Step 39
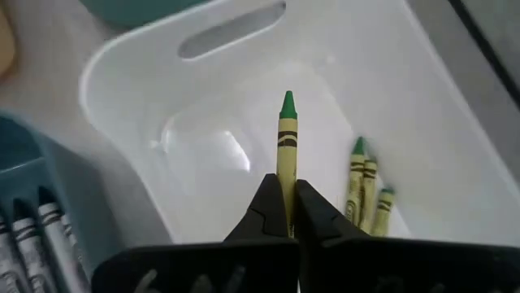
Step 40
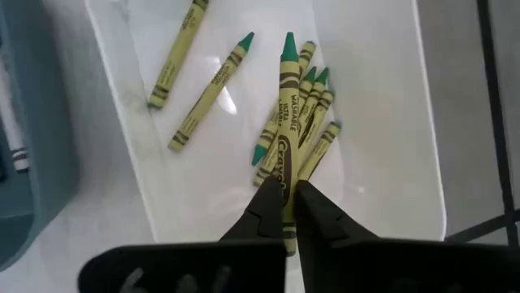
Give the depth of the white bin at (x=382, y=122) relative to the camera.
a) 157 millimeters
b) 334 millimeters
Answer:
a
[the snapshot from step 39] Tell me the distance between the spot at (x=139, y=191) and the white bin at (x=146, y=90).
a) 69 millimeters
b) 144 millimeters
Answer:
a
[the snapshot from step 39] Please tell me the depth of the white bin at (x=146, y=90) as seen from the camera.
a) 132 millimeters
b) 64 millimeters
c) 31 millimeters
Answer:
a
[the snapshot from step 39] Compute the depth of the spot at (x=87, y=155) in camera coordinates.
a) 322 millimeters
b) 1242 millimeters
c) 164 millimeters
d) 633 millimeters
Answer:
c
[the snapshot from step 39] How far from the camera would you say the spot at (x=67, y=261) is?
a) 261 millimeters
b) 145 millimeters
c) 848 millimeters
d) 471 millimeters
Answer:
b
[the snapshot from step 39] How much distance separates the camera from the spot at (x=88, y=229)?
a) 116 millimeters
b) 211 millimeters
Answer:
a
